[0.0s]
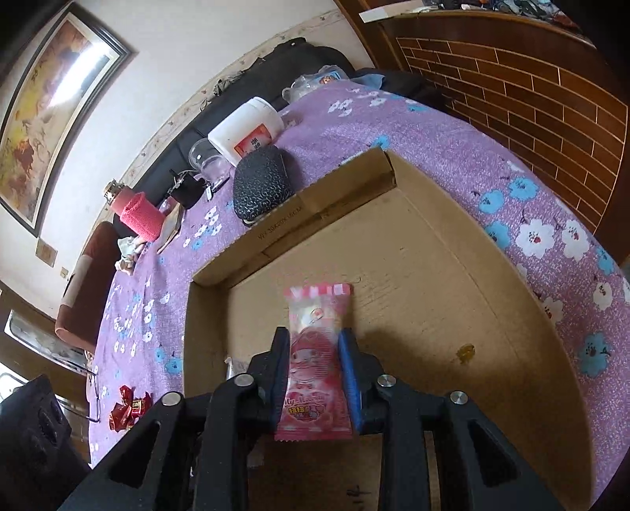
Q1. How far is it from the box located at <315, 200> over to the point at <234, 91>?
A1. 53 in

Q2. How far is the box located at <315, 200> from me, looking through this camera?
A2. 7 in

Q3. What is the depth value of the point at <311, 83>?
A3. 31 in

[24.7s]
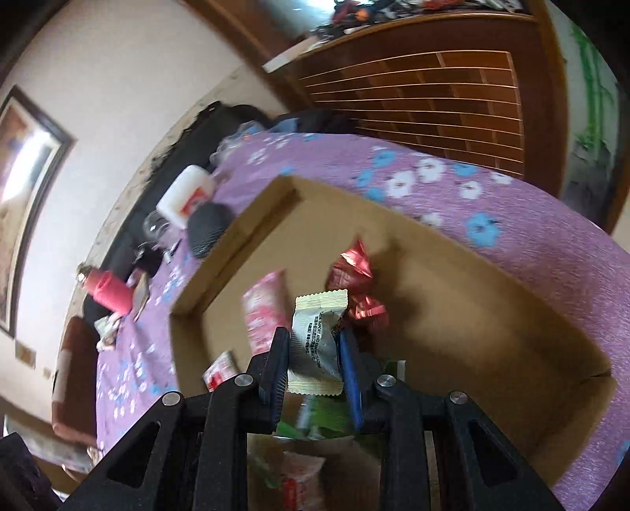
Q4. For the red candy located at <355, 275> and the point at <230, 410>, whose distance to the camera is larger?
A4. the red candy located at <355, 275>

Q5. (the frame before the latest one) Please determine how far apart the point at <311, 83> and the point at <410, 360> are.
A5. 43 in

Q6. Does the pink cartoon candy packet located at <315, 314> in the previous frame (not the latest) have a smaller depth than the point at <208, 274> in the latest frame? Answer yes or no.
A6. yes

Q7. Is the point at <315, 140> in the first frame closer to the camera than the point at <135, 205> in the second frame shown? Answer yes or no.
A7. yes

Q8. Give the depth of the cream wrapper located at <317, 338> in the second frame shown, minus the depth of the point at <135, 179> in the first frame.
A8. -48 in

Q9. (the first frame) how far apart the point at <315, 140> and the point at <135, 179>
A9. 68 in

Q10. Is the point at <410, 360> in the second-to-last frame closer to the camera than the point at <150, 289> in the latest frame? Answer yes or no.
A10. yes

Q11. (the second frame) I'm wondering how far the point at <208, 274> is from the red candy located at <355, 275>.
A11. 7 in

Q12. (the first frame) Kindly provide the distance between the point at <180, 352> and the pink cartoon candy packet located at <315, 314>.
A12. 7 in

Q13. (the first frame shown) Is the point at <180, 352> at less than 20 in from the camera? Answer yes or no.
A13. yes

